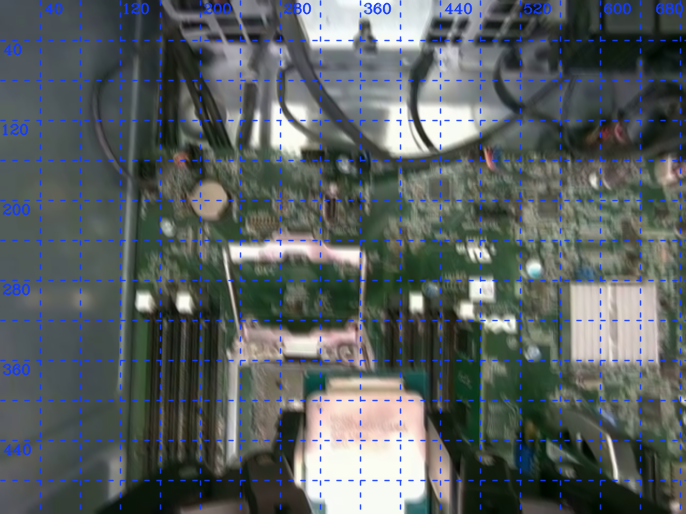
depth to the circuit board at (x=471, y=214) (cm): 22.7
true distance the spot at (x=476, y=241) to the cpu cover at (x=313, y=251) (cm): 8.6
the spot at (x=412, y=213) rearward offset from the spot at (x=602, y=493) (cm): 13.2
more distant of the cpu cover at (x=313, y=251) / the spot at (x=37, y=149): cpu cover at (x=313, y=251)
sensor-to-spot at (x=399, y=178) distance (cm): 22.9
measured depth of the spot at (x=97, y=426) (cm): 19.9
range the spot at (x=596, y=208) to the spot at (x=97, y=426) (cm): 27.4
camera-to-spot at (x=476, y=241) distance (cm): 22.6
